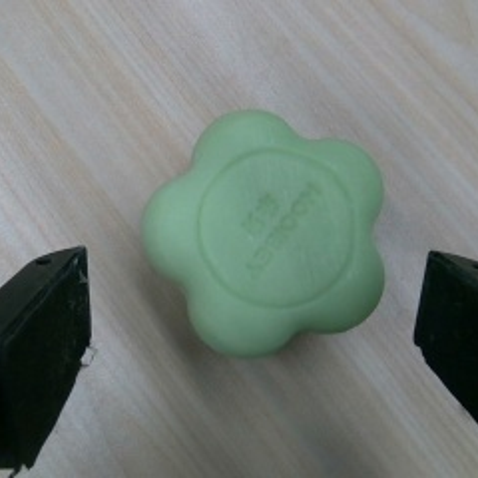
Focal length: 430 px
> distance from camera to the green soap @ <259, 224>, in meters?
0.105 m or so.
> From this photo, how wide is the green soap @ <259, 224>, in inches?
Around 2.2 in, I'd say.
